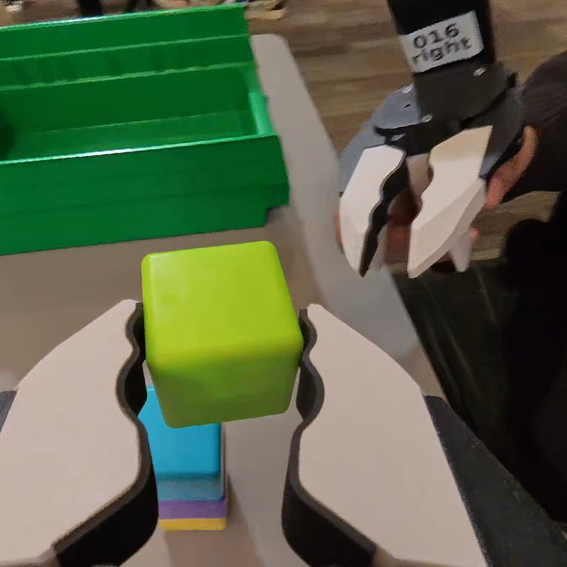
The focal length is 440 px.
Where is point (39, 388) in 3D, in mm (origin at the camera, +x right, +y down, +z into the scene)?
(-53, 23, 85)

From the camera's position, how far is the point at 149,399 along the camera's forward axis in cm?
17.7

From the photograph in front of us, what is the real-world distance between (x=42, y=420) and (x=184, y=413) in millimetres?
56

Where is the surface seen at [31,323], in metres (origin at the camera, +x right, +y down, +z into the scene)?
(-0.213, 0.036, 0.340)

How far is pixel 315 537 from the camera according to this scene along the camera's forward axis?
67 millimetres

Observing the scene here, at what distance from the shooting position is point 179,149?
33.2 centimetres

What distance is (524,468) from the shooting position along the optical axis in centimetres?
36.6

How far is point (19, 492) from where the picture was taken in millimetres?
62

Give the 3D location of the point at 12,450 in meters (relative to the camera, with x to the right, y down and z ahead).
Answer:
(-0.049, 0.031, 0.069)

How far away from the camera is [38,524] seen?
5.7 cm

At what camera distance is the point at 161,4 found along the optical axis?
215.0 cm

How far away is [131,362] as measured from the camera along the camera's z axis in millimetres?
96

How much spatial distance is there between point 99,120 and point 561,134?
0.439 meters

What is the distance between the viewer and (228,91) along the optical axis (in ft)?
1.702
